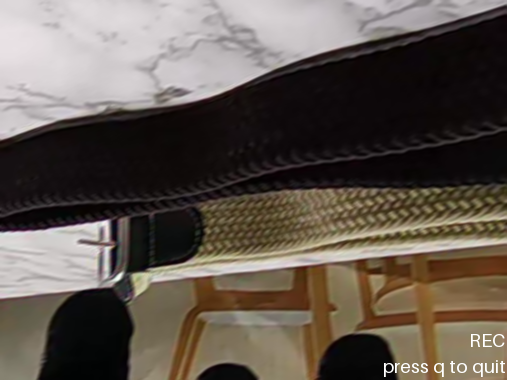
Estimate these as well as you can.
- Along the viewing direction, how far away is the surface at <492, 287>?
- Approximately 25.2 in
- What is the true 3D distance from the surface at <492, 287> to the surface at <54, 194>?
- Approximately 19.2 in
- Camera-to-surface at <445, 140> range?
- Approximately 7.8 in
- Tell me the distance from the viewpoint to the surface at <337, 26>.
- Approximately 8.2 in
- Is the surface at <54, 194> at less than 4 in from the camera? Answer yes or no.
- No
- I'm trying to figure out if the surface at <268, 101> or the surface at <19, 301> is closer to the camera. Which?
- The surface at <268, 101>
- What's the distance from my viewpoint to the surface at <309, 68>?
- Approximately 8.8 in
